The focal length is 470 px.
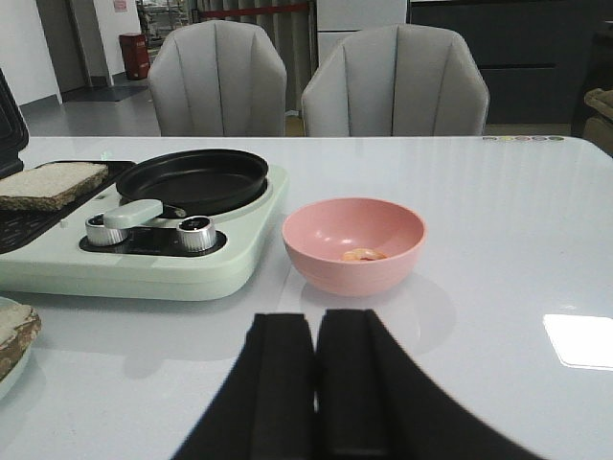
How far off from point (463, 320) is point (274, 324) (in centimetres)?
32.9

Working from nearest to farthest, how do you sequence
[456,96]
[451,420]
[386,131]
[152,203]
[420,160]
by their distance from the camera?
1. [451,420]
2. [152,203]
3. [420,160]
4. [456,96]
5. [386,131]

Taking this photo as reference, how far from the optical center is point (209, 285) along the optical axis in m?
0.389

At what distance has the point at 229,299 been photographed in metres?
0.437

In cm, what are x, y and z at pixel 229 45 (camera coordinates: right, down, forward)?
(-27.3, -63.6, 173.7)

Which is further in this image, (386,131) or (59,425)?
(386,131)

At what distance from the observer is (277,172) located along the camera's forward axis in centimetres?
57.2

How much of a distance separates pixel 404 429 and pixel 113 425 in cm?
30.3

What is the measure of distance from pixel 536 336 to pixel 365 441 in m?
0.352

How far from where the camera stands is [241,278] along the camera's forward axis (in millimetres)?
405

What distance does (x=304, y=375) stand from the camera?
0.296 ft

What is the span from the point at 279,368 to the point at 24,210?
515 mm

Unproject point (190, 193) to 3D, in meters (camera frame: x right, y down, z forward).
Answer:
(-0.128, -0.029, 0.530)

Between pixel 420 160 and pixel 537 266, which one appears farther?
pixel 420 160

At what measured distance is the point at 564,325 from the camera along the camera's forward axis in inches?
15.24

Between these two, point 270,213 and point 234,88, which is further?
point 234,88

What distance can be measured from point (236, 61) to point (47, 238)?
1431mm

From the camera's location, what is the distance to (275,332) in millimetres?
104

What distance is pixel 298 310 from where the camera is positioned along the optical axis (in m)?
0.417

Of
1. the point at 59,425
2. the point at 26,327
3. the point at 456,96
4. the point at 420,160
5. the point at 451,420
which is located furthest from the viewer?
the point at 456,96

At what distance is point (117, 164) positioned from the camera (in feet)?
2.042

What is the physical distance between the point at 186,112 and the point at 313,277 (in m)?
1.479

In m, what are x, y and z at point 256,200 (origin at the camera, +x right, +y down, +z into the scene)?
(-0.050, -0.019, 0.490)
